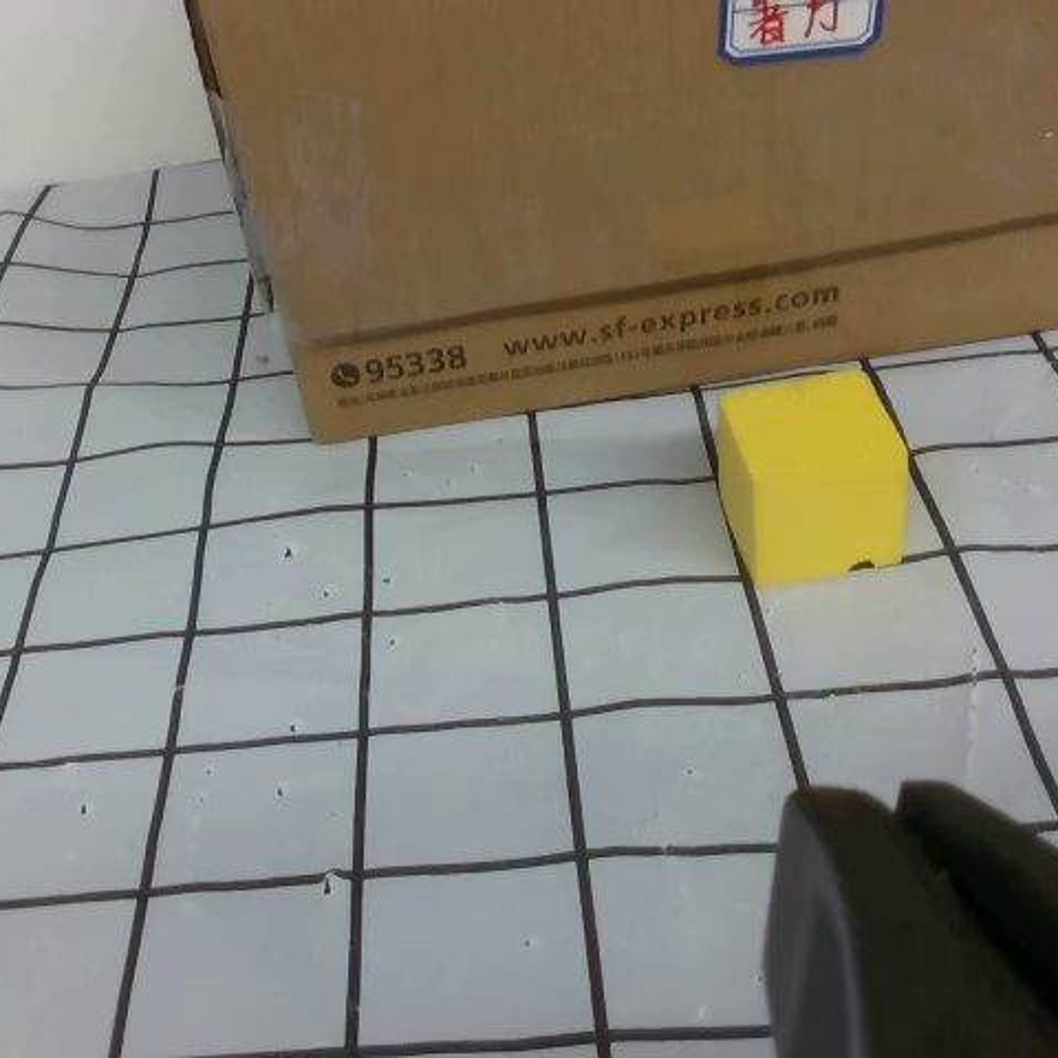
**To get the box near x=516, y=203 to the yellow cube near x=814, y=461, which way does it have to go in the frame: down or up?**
down

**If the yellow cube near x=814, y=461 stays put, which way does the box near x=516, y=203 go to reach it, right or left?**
right

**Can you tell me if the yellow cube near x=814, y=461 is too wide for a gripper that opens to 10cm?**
no

